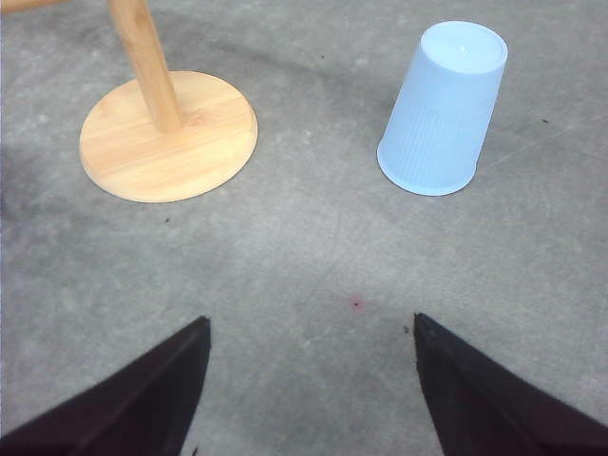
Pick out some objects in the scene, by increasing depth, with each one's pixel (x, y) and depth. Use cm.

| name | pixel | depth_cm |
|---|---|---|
| light blue plastic cup | [433, 138] | 31.1 |
| wooden mug rack | [161, 135] | 36.3 |

